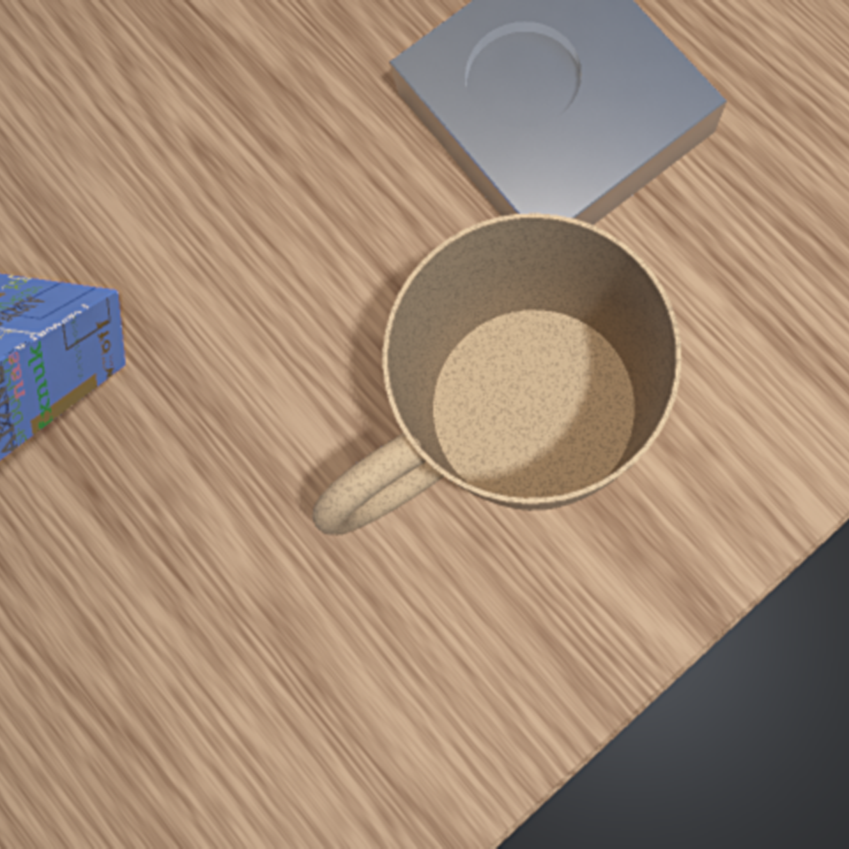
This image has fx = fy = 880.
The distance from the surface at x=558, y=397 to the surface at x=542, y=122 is 4 inches.
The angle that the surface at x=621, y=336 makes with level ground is 86 degrees.
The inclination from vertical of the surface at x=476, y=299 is 3 degrees.
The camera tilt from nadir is 12 degrees.
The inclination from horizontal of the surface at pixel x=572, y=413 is 0 degrees.
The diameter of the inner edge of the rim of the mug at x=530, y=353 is 3 inches.
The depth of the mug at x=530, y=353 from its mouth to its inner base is 3 inches.
